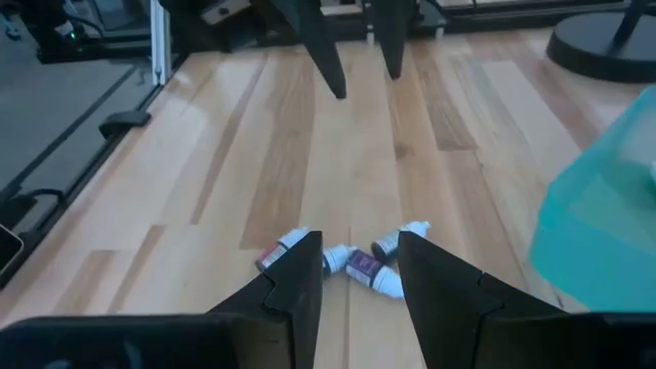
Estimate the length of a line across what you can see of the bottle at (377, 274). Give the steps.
Actual size ≈ 1.8 cm
Endpoints: (370, 287), (384, 264)
Size in the image = √((384 - 370)² + (287 - 264)²) = 27 px
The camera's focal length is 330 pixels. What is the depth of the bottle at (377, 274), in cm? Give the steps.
Distance from the camera = focal length · actual size / size in the image = 330 · 1.8 / 27 = 22.0 cm
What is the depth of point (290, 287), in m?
0.069
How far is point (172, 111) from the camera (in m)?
0.436
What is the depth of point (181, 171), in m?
0.346
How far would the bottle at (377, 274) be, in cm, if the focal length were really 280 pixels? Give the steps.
Distance from the camera = focal length · actual size / size in the image = 280 · 1.8 / 27 = 18.7 cm
